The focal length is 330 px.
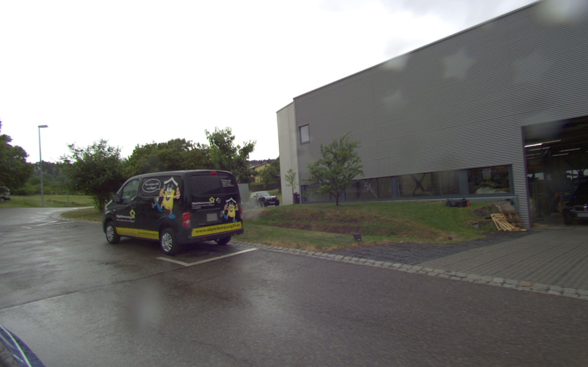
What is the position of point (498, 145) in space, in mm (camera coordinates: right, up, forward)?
(9540, 1710, 15860)

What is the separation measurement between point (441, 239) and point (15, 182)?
42.2 meters

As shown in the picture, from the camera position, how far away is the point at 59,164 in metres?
17.5

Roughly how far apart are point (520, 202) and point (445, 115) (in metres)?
5.38

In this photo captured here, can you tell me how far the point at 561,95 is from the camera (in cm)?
1417

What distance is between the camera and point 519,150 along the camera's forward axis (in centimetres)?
1527

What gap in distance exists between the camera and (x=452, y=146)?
56.9ft

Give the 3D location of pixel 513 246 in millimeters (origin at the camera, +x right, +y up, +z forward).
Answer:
(5676, -1578, 8798)

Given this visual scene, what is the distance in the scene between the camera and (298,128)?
2588 centimetres

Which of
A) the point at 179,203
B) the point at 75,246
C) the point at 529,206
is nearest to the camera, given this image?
the point at 179,203

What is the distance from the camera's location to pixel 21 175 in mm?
35090

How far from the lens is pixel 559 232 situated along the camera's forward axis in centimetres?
1241

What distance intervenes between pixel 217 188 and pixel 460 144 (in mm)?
14125

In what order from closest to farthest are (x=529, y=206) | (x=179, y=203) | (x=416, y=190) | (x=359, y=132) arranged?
(x=179, y=203) → (x=529, y=206) → (x=359, y=132) → (x=416, y=190)

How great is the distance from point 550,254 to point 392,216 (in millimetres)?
7260

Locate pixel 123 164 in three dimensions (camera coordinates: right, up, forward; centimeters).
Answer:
(-857, 91, 1655)

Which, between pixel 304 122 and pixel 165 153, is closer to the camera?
pixel 165 153

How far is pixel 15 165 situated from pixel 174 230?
1506 inches

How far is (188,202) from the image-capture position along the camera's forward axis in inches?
269

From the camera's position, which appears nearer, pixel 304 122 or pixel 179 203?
pixel 179 203

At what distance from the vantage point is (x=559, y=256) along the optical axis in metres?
7.02

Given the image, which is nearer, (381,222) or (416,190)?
(381,222)

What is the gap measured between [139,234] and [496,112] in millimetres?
16081
